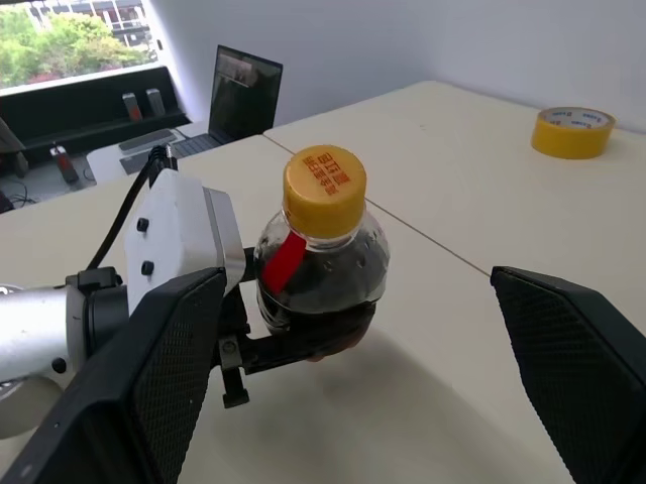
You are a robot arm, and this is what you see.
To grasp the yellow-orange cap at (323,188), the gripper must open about 2.6 cm.
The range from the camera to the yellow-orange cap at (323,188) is 12.4 cm.
